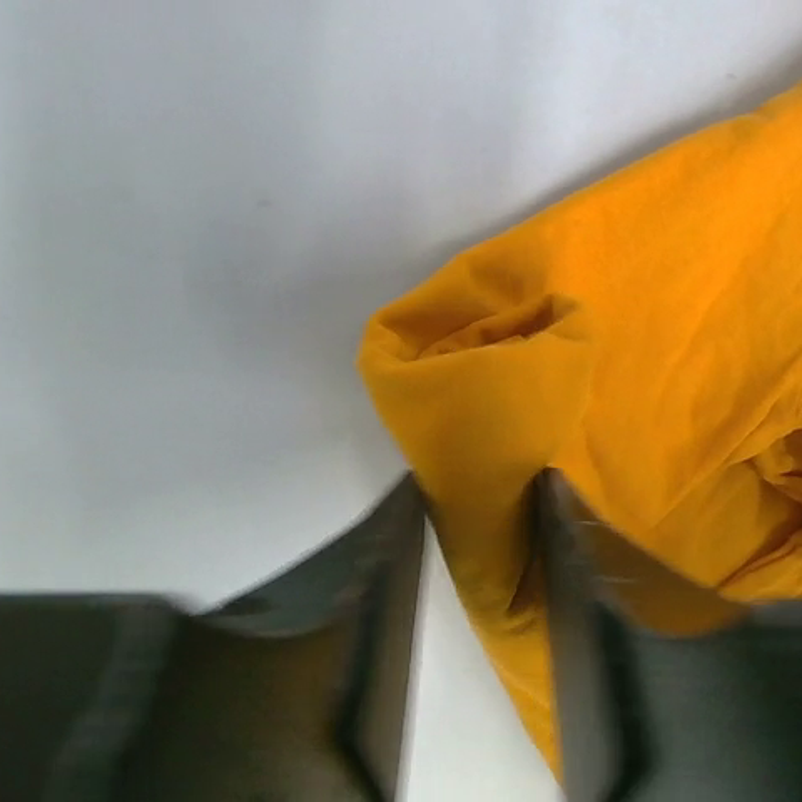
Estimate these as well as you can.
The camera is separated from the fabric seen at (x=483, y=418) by 13.4 centimetres.
